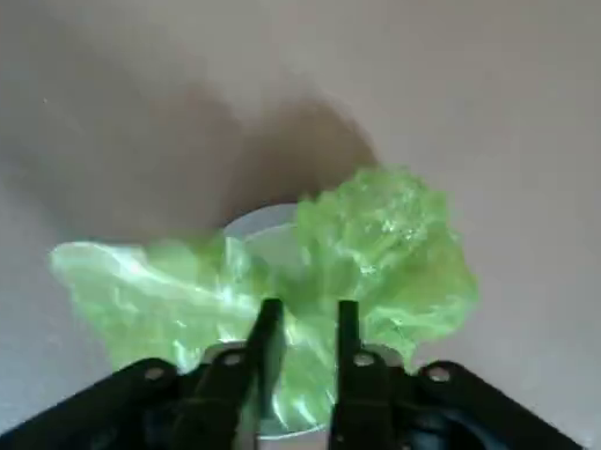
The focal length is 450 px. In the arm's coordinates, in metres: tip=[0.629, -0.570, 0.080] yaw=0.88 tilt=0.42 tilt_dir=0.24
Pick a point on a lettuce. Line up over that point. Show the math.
Lettuce: pixel (400, 253)
Going straight down, the gripper lands at: (310, 319)
Error right in the image: about 0.036 m
Error up in the image: about 0.017 m
Image right, in the arm's axes = (cos(yaw), sin(yaw)) = (cos(0.88), sin(0.88)) = (0.637, 0.771)
Image up, in the arm's axes = (-sin(yaw), cos(yaw)) = (-0.771, 0.637)
Move = error right * image right + error up * image up = 0.036 * (0.637, 0.771) + 0.017 * (-0.771, 0.637) = (0.010, 0.039) m
Target = tip + move = (0.629, -0.570) + (0.010, 0.039) = (0.639, -0.531) m
Length of the move = sqrt(0.010^2 + 0.039^2) = 0.040 m
Already lined up (within 0.02 m)? 0.040 >= 0.02, so no
